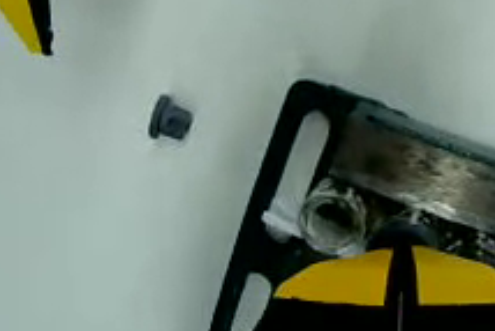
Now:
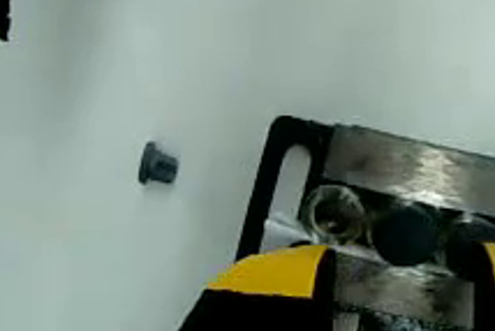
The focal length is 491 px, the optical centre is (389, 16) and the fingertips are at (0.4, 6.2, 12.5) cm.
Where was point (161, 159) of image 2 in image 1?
[174, 113]
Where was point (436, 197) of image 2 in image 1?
[449, 211]
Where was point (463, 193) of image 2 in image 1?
[480, 209]
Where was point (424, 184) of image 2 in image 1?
[438, 194]
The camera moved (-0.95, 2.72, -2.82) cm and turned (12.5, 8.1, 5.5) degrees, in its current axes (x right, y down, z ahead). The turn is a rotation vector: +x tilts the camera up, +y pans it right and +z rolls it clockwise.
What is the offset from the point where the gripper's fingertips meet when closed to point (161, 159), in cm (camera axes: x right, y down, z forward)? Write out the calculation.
Match in image 1: (174, 113)
Lens distortion: large, but it has little effect on this depth
With the camera's turn undone = (174, 113) rotated by (-12.5, -8.1, -5.5) degrees = (81, 272)
Disparity in y = 272 − 159 = 113 px
Pixels from centre = 272 − 16 = 256 px
Depth = (focal length × move down − pixels from centre × move ahead) / disparity = (491 × 2.72 − 256 × (-2.82)) / 113 = (1335.52 − (-721.92)) / 113 = 2057.44 / 113 = 18.2 cm
Right of the camera ≈ -9.4 cm
Down from the camera ≈ 5.9 cm
From the fingertips = (right, down, depth) − fingertips = (-9.4, 5.9, 18.2) − (0.4, 6.2, 12.5) = (-9.8, -0.3, 5.7) cm
Would closing now pinch that exact spot? no
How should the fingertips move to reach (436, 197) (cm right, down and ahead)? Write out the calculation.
Match in image 1: (449, 211)
Lens distortion: large, but it has little effect on this depth
With the camera's turn undone = (449, 211) rotated by (-12.5, -8.1, -5.5) degrees = (408, 342)
Disparity in y = 342 − 197 = 145 px
Pixels from centre = 342 − 16 = 326 px
Depth = (focal length × move down − pixels from centre × move ahead) / disparity = (491 × 2.72 − 326 × (-2.82)) / 145 = (1335.52 − (-919.32)) / 145 = 2254.84 / 145 = 15.6 cm
Right of the camera ≈ 1.6 cm
Down from the camera ≈ 6.1 cm
From the fingertips = (right, down, depth) − fingertips = (1.6, 6.1, 15.6) − (0.4, 6.2, 12.5) = (1.2, -0.1, 3.1) cm
Would closing now pinch that exact spot? no
